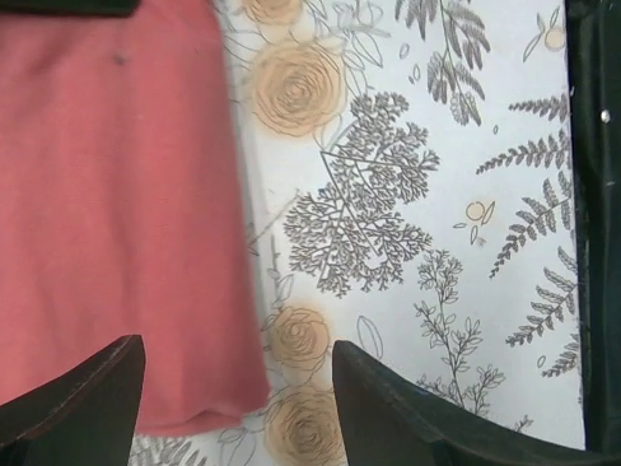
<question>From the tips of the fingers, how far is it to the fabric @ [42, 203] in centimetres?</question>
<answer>Looks like 10.2 centimetres.</answer>
